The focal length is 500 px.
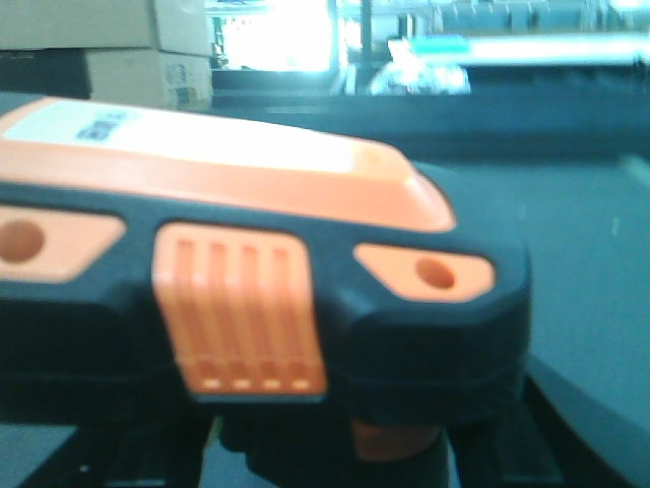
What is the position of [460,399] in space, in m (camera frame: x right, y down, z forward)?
(0.018, 0.022, 0.066)

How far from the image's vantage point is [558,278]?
468 millimetres

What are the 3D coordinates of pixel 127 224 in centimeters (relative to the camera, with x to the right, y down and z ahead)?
(-2.5, 0.0, 6.4)

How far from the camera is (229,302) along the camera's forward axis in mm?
61

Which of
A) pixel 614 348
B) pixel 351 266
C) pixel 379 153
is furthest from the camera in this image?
pixel 614 348

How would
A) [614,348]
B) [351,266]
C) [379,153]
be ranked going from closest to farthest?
[351,266] < [379,153] < [614,348]

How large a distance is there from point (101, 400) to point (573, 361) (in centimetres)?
37.7

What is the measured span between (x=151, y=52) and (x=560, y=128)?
1.988 ft

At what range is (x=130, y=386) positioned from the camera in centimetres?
6.4

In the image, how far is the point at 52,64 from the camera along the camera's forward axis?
0.764 m

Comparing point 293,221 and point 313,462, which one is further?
point 313,462

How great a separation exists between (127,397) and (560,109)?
759 millimetres

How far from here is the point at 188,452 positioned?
8.5 centimetres

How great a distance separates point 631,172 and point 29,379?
2.584 feet

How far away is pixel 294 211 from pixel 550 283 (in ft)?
1.470

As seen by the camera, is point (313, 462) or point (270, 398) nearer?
point (270, 398)

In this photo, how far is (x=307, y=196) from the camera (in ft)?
0.240

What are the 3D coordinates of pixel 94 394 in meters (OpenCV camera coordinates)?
(-0.029, 0.021, 0.064)

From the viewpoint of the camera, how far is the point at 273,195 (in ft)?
0.237

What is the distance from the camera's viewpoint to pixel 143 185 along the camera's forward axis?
6.9 centimetres

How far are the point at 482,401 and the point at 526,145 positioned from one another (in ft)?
2.410

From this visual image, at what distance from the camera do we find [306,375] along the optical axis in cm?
6.6
